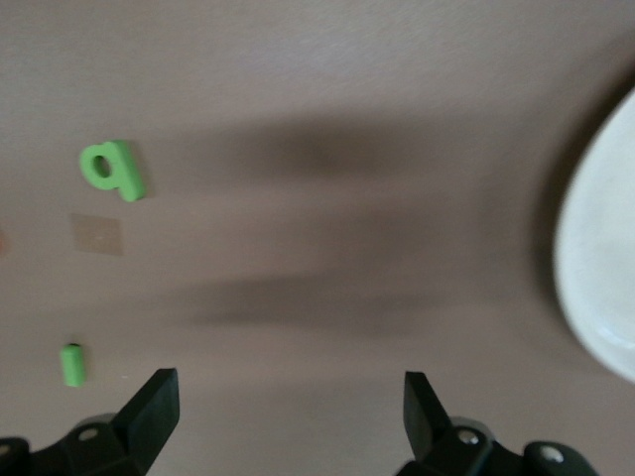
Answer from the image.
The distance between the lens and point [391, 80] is 180 mm.
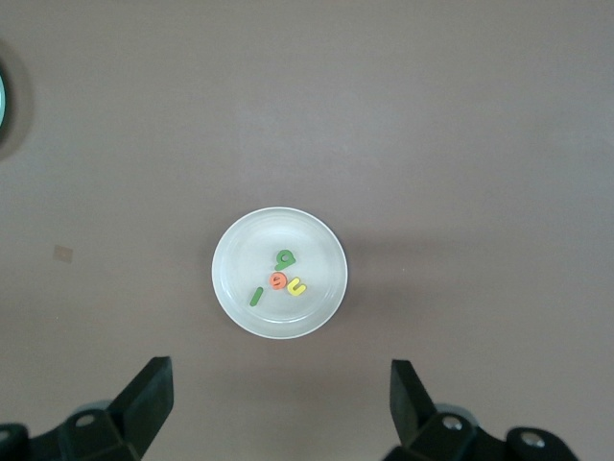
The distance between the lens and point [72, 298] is 583 mm.
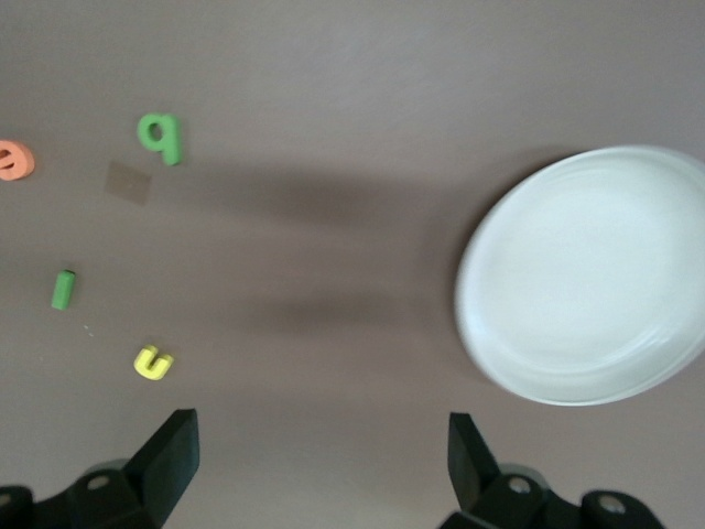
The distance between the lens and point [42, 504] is 105 mm.
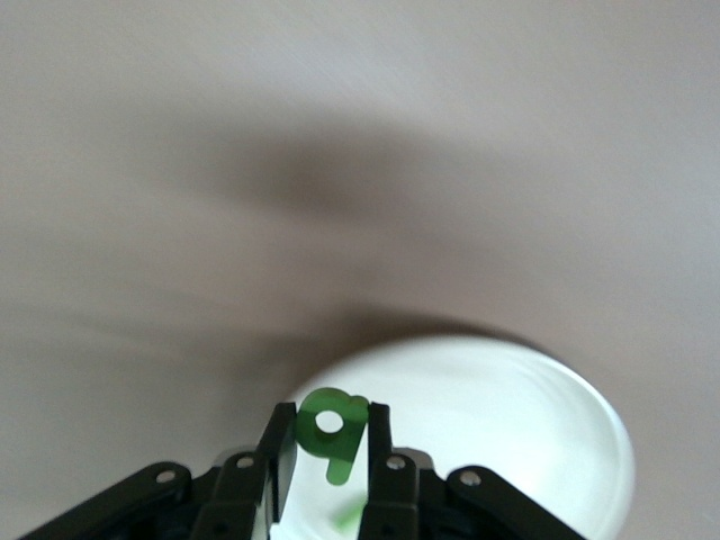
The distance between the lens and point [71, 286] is 211 mm.
